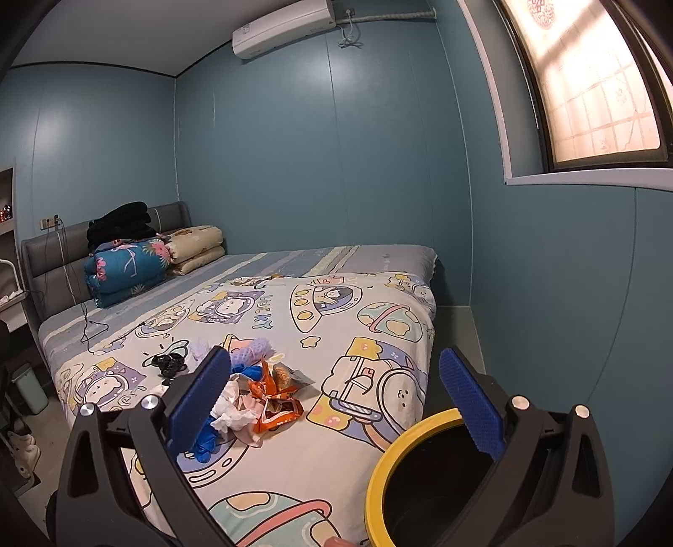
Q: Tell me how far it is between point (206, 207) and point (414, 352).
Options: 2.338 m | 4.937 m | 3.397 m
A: 2.338 m
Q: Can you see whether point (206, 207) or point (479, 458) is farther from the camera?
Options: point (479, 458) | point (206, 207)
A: point (206, 207)
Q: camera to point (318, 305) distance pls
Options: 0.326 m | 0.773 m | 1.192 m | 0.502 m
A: 0.773 m
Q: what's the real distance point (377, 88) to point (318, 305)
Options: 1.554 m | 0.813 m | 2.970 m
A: 1.554 m
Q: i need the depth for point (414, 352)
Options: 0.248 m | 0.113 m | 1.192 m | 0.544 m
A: 0.544 m
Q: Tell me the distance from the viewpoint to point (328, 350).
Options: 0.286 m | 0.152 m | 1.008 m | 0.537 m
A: 0.537 m
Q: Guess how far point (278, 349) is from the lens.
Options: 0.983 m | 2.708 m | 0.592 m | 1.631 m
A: 0.592 m
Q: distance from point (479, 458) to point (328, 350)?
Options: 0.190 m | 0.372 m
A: 0.372 m
